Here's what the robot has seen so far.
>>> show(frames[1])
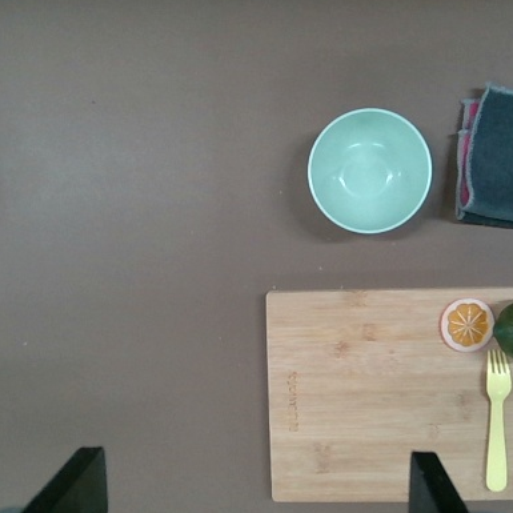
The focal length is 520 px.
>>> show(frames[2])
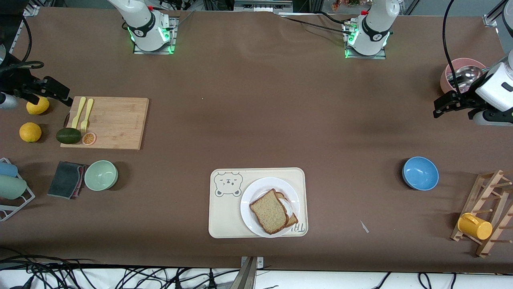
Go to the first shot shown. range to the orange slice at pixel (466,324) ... 54.6 cm.
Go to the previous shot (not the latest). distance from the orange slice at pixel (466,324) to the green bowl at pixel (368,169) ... 19.4 cm.
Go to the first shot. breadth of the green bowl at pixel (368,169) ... 12.1 cm.
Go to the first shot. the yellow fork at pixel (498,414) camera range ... 55.5 cm.
